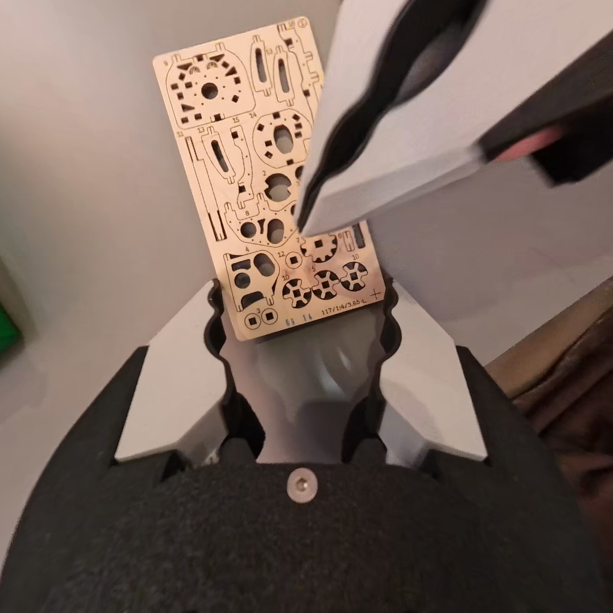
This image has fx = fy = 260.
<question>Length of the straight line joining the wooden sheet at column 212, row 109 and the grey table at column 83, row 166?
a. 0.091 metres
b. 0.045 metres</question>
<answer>a.</answer>
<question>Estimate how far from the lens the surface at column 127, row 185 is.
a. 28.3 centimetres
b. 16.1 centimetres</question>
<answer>b.</answer>
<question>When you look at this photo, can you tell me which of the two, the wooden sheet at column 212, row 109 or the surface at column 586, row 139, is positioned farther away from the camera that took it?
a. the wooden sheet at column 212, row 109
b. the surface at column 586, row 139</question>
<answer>a.</answer>
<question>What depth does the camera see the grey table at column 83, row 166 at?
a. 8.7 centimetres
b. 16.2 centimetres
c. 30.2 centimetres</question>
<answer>b.</answer>
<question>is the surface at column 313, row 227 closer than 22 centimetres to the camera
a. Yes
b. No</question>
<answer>a.</answer>
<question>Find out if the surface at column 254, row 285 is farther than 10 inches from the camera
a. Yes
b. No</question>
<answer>b.</answer>
